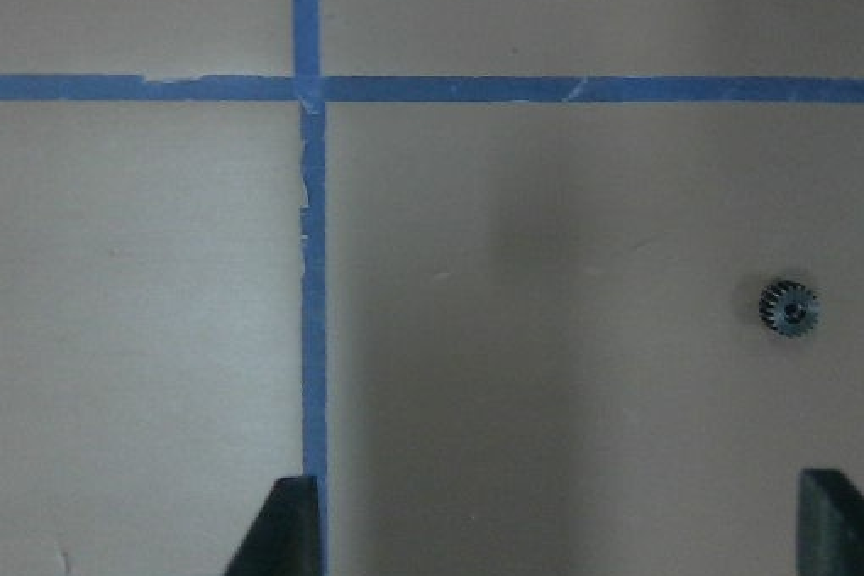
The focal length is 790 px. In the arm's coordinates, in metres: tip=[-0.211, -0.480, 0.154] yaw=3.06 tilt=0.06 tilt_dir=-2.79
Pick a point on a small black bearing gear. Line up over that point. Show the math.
Small black bearing gear: at (786, 302)
Where the gripper would land: (505, 313)
Error right in the picture ~ 0.114 m
Error up in the picture ~ 0.002 m
Picture right, in the arm's axes = (cos(yaw), sin(yaw)) = (cos(3.06), sin(3.06)) = (-0.997, 0.082)
Picture up, in the arm's axes = (-sin(yaw), cos(yaw)) = (-0.082, -0.997)
Move = error right * picture right + error up * picture up = 0.114 * (-0.997, 0.082) + 0.002 * (-0.082, -0.997) = (-0.114, 0.007) m
Goal = tip + move = (-0.211, -0.480) + (-0.114, 0.007) = (-0.325, -0.473) m
Length of the move = sqrt((-0.114)**2 + 0.007**2) = 0.114 m
Already lined up (within 0.02 m)? 0.114 >= 0.02, so no
